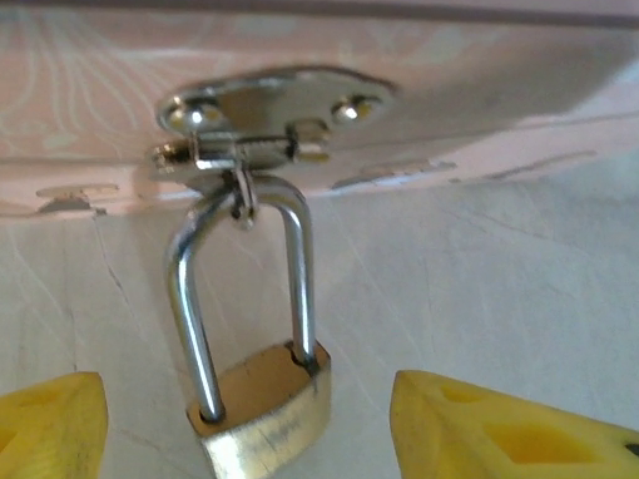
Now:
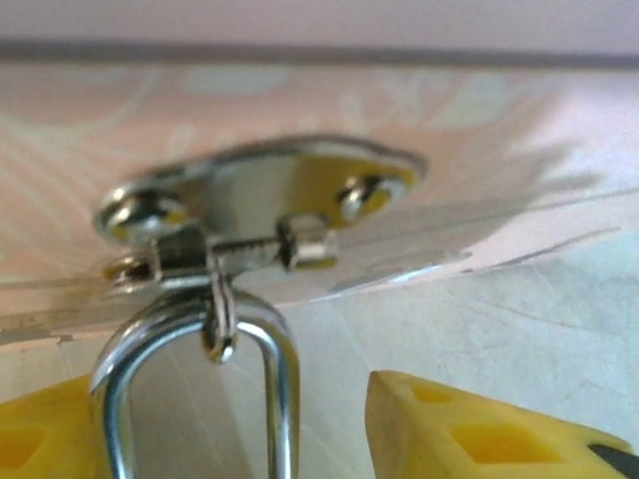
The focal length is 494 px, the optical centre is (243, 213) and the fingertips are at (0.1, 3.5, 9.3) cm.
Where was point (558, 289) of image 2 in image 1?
[538, 204]
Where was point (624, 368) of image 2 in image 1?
[582, 276]
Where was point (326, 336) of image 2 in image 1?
[323, 229]
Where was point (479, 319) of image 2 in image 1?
[460, 224]
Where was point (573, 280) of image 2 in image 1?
[554, 197]
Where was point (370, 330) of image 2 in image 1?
[362, 226]
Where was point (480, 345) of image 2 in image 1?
[458, 246]
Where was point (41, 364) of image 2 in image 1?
[78, 234]
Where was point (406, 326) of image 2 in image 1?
[395, 225]
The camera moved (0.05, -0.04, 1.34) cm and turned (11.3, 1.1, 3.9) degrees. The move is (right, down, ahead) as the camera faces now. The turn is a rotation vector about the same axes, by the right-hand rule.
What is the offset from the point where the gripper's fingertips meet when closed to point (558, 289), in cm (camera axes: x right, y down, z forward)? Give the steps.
In image 1: (538, 204)
Lens distortion: small
Without the rotation = (538, 204) rotated by (-11.3, -1.1, -3.9) degrees = (531, 282)
Shift in x = 531 - 558 = -27 px
Pixels from centre = 531 - 243 = 288 px
Depth = (focal length · move right - pixels from centre · move ahead) / shift = (494 · 0.05 - 288 · 1.34) / (-27) = (24.7 - 385.92) / (-27) = -361.22 / (-27) = 13.4 cm
Right of the camera ≈ 8.7 cm
Down from the camera ≈ 2.1 cm
Offset = (right, down, depth) - fingertips = (8.7, 2.1, 13.4) - (0.1, 3.5, 9.3) = (8.6, -1.4, 4.1) cm
Between the fingers? no
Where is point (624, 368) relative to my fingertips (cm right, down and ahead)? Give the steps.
In image 1: (582, 276)
Lens distortion: small
Without the rotation = (582, 276) rotated by (-11.3, -1.1, -3.9) degrees = (589, 353)
Shift in x = 589 - 624 = -35 px
Pixels from centre = 589 - 243 = 346 px
Depth = (focal length · move right - pixels from centre · move ahead) / shift = (494 · 0.05 - 346 · 1.34) / (-35) = (24.7 - 463.64) / (-35) = -438.94 / (-35) = 12.5 cm
Right of the camera ≈ 9.8 cm
Down from the camera ≈ 4.0 cm
Offset = (right, down, depth) - fingertips = (9.8, 4.0, 12.5) - (0.1, 3.5, 9.3) = (9.7, 0.5, 3.2) cm
Between the fingers? no
